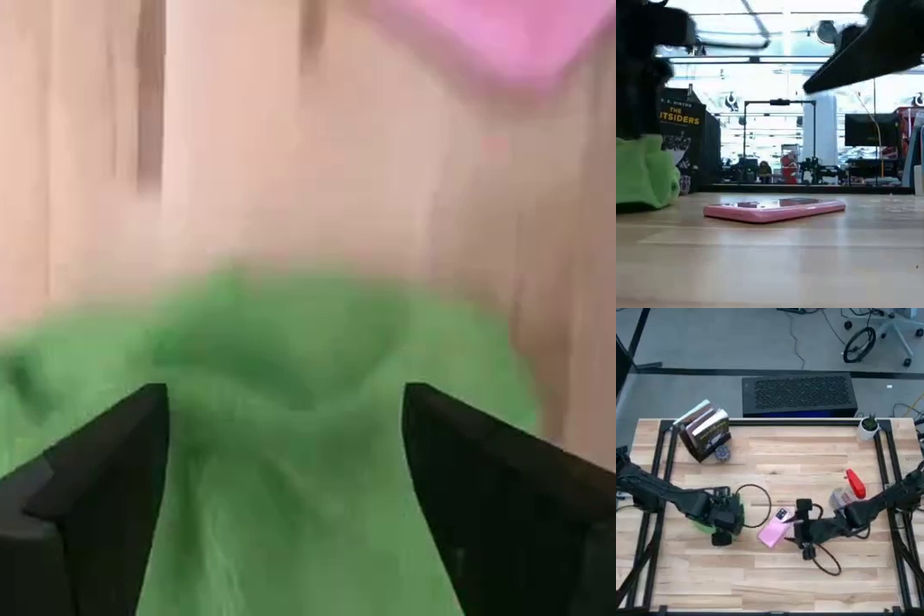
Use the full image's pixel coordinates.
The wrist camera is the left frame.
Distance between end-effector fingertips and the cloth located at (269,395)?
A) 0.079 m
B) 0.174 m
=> A
